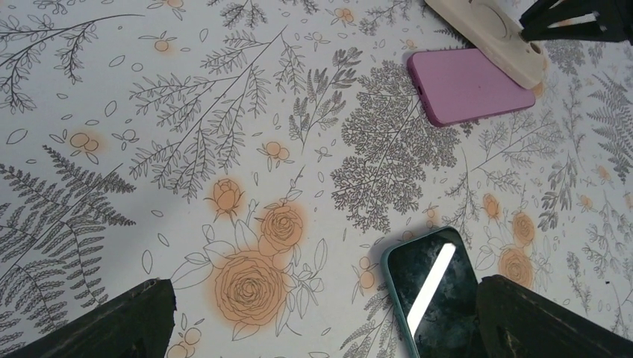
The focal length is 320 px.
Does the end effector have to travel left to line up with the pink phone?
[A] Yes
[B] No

[B]

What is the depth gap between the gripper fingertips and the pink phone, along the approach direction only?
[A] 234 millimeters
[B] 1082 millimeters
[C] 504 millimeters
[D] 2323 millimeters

[A]

